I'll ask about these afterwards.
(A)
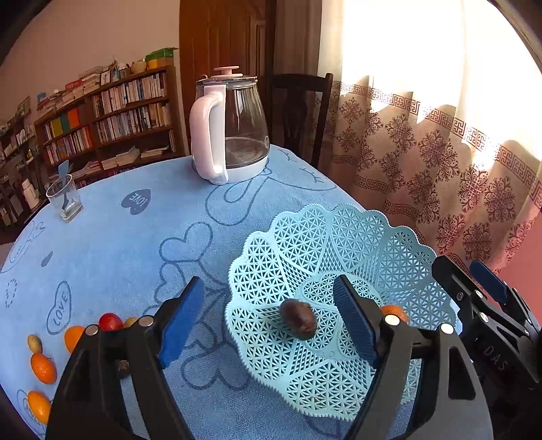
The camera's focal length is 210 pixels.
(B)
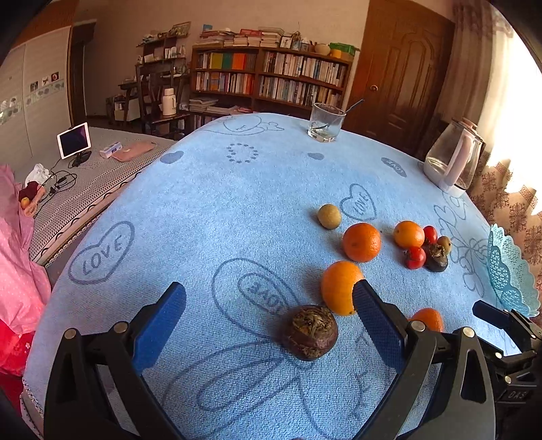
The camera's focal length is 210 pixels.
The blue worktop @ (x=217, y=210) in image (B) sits 21.3cm from the camera.
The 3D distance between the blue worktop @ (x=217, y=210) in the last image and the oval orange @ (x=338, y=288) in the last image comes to 14.1cm.
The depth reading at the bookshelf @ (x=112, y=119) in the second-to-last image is 126.3cm.
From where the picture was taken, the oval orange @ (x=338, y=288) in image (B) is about 14.1cm away.
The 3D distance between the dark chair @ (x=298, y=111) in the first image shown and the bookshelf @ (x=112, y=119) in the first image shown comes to 157.6cm.
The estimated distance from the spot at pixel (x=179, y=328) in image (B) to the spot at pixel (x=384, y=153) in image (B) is 54.4cm.
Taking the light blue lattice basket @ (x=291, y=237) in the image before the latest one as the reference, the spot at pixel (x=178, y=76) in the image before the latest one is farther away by 112.6cm.
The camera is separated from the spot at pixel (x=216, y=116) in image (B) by 197.3cm.
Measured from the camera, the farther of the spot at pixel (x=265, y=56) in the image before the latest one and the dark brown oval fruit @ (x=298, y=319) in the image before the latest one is the spot at pixel (x=265, y=56) in the image before the latest one.
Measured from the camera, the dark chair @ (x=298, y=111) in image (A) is 109.8cm away.
